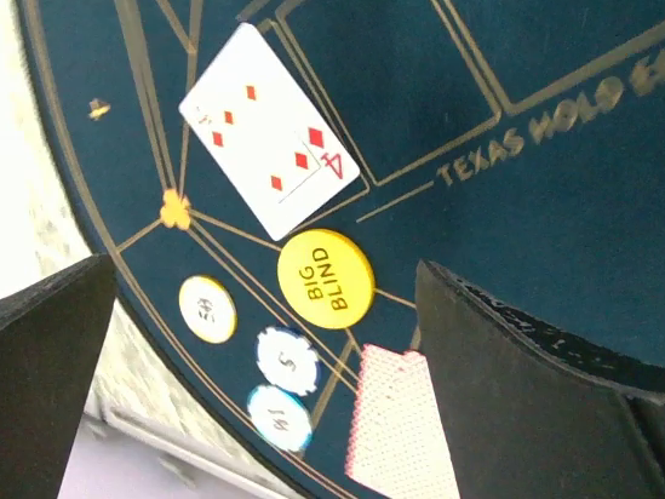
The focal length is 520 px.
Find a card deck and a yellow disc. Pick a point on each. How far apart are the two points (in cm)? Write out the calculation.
Card deck: at (254, 120), depth ≈ 25.5 cm
Yellow disc: at (326, 280), depth ≈ 25.3 cm
Gap in the image plane ≈ 8.5 cm
Depth gap = 25.5 - 25.3 = 0.2 cm
Straight-line distance = sqrt(gap in the image plane^2 + depth gap^2) = sqrt(8.5^2 + 0.2^2) = 8.5 cm
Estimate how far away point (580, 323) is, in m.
0.20
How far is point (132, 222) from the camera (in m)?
0.32
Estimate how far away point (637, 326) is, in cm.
19.3
